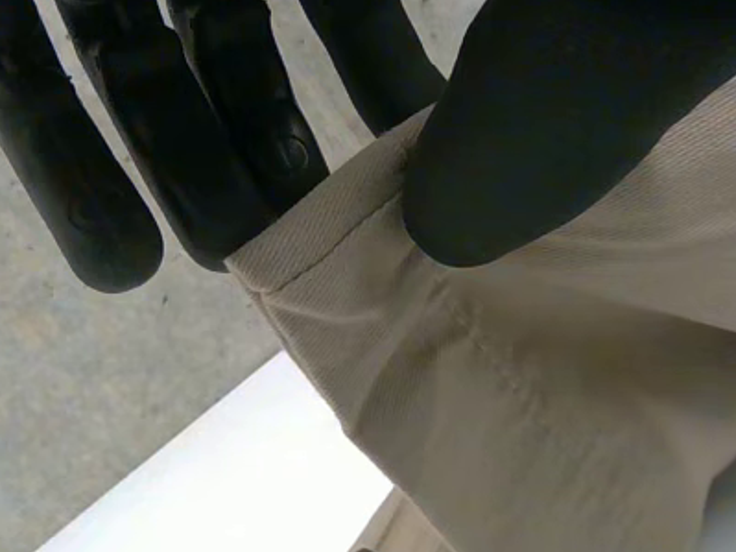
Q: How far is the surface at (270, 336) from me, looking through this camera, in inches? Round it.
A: roughly 25 inches
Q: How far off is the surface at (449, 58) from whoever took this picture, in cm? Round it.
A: roughly 67 centimetres
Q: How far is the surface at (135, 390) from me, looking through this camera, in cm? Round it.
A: roughly 61 centimetres
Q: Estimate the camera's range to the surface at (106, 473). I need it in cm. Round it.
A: roughly 61 centimetres
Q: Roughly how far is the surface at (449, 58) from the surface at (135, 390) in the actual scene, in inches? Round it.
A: roughly 16 inches
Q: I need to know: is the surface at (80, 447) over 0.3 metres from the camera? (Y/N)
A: Y
